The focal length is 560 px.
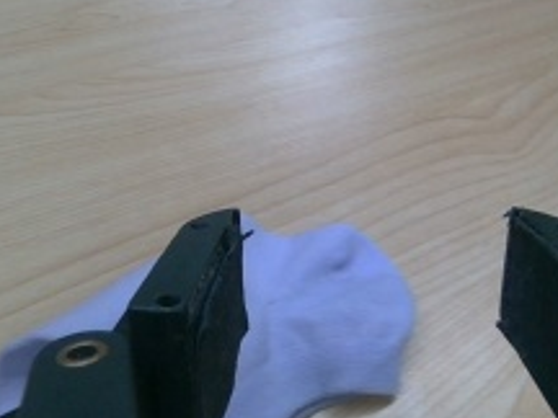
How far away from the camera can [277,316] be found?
186mm

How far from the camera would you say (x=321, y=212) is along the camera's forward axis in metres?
0.234

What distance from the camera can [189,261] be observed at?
84 mm

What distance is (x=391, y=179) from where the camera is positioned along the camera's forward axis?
248 mm

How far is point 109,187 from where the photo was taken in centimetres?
24.0

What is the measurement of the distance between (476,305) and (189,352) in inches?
6.35

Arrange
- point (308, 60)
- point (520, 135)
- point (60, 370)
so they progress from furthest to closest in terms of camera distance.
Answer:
point (308, 60) > point (520, 135) > point (60, 370)

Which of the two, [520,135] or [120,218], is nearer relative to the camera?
[120,218]

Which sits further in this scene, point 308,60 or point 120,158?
point 308,60

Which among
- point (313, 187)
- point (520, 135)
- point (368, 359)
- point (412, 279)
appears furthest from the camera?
point (520, 135)

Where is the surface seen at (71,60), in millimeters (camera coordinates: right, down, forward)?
(-105, -76, 294)

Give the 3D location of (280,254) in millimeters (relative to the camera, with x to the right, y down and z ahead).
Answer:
(1, 17, 211)

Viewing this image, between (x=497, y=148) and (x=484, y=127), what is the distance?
0.014m

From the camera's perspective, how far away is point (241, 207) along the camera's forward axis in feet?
0.771

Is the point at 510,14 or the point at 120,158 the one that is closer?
the point at 120,158

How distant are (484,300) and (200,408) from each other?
0.528ft

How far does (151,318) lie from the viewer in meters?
0.071

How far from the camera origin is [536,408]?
18.2 cm

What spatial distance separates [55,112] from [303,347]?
16.9cm

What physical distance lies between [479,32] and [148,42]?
0.189 metres

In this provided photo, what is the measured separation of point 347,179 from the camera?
0.247 metres

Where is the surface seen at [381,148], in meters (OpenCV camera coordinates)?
(0.048, -0.028, 0.260)

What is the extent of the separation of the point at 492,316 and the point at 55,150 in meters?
0.195
